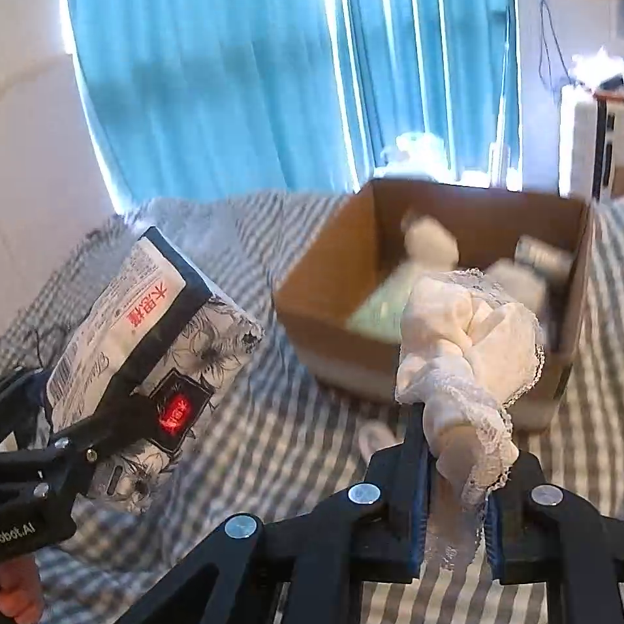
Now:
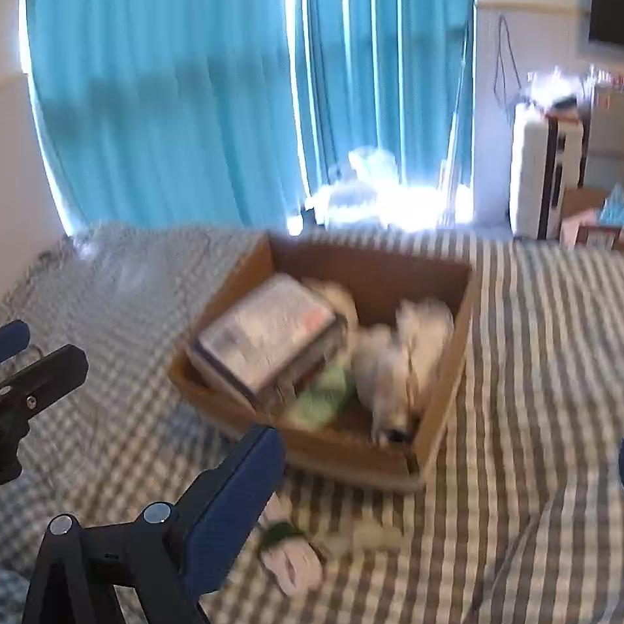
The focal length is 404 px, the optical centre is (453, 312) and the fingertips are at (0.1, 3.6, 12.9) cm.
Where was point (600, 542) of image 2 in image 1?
out of view
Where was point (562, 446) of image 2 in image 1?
out of view
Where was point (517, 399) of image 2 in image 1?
out of view
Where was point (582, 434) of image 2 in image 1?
out of view
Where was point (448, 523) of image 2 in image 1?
[577, 460]
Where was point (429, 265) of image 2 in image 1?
[543, 201]
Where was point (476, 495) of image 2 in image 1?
[602, 431]
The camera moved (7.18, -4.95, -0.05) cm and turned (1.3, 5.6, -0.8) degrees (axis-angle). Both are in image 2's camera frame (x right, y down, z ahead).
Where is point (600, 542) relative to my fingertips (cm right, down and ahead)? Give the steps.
In image 1: out of view, so can't triangulate
Depth ≈ 24.8 cm
Right of the camera ≈ 10.8 cm
Down from the camera ≈ 17.0 cm
From the fingertips = (right, down, depth) - fingertips = (10.8, 17.0, 24.8) - (0.1, 3.6, 12.9) = (10.7, 13.4, 11.9) cm
Between the fingers? no
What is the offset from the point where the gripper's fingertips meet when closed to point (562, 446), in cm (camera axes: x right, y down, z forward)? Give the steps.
In image 1: out of view, so can't triangulate
Depth ≈ 33.2 cm
Right of the camera ≈ 9.5 cm
Down from the camera ≈ 11.8 cm
From the fingertips = (right, down, depth) - fingertips = (9.5, 11.8, 33.2) - (0.1, 3.6, 12.9) = (9.4, 8.2, 20.3) cm
Between the fingers? no
